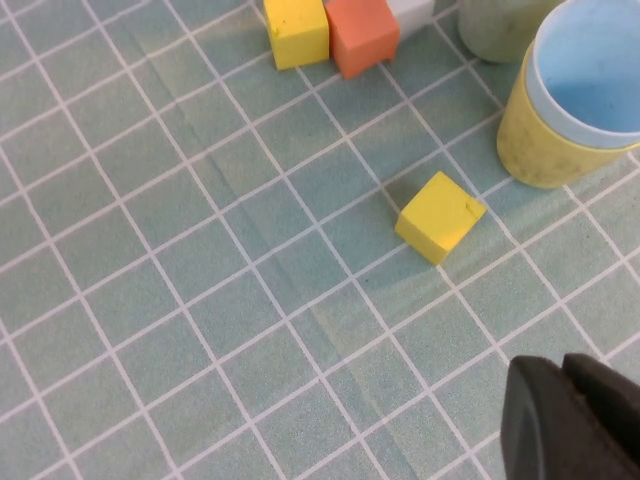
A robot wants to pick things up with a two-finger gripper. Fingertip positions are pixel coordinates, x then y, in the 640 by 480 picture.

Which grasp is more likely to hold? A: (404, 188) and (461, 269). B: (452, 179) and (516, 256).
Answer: A

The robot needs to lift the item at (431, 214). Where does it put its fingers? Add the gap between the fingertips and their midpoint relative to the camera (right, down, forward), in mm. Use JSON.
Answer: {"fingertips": [[398, 196], [473, 256]], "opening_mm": 57, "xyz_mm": [68, -12, 362]}

